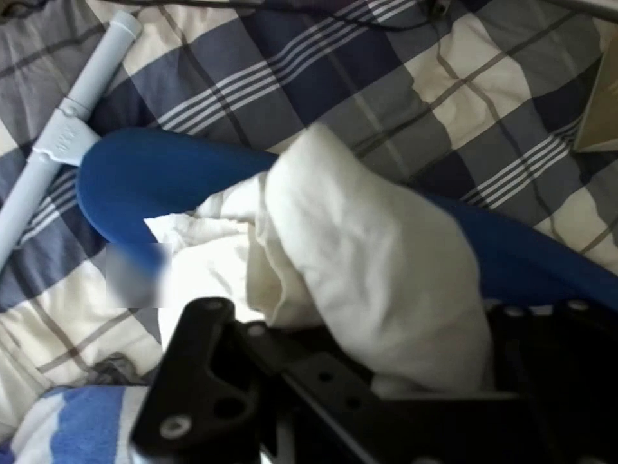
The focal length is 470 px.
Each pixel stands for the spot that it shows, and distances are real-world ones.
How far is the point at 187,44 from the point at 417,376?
21.89 inches

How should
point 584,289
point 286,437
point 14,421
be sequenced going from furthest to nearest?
point 584,289 > point 14,421 > point 286,437

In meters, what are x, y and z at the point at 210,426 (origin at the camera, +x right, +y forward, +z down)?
(-0.018, 0.087, 0.036)

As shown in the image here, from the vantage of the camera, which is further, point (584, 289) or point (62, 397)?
point (584, 289)

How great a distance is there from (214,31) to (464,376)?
0.565 m

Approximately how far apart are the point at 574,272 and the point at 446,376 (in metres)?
0.594

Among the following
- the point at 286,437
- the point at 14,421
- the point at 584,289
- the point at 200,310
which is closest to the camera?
the point at 286,437

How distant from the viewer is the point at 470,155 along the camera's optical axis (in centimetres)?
61.7

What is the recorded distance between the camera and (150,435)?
0.276 ft

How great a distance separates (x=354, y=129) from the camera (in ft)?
1.978

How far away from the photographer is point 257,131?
583mm

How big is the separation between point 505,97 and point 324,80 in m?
0.246

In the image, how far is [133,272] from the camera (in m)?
0.538

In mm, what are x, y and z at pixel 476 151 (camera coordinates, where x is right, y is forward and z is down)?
(221, 619, -106)

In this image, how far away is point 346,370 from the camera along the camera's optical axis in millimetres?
96

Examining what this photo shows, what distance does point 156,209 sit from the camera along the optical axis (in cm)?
52.1

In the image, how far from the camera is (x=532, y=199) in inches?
24.96

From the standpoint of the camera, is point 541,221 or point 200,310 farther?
point 541,221

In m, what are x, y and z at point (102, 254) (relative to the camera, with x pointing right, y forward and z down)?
(-0.232, 0.534, 0.026)

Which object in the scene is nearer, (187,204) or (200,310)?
(200,310)

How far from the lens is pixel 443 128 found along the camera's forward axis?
0.610 m

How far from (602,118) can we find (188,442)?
29.41 inches

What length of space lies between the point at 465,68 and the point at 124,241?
480 mm
